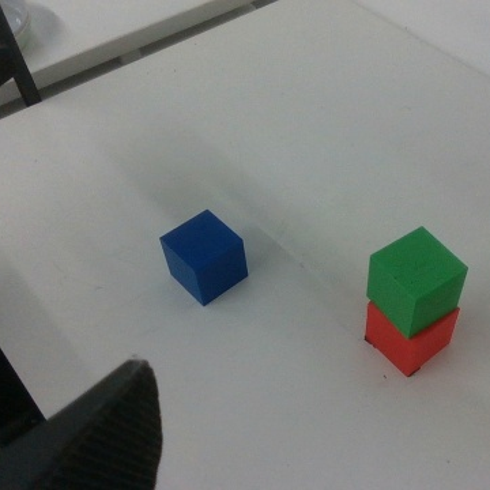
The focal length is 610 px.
Operator: gripper has to go left to reach the red cube near (413, 351)?
Robot: no
Operator: After going 13 cm forward, am I still short of the red cube near (413, 351)?
Robot: yes
